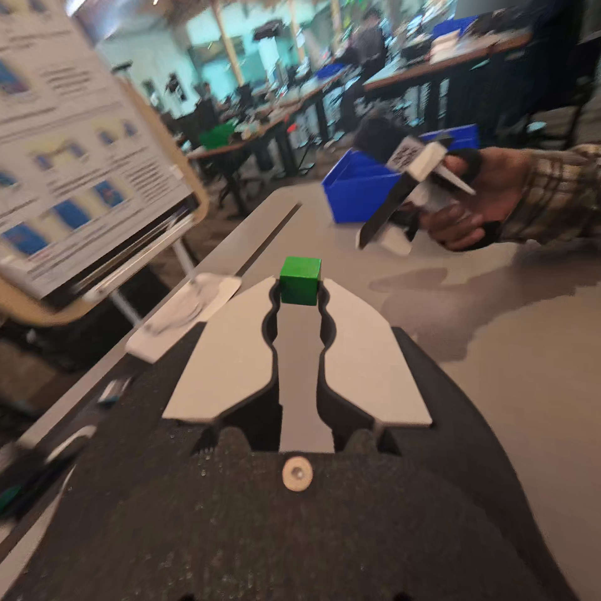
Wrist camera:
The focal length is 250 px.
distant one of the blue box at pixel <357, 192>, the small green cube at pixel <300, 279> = The blue box.
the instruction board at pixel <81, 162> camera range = 0.340 m.
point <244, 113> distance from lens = 2.982 m.
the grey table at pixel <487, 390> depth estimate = 0.268 m.
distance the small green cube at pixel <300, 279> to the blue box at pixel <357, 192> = 0.465 m.
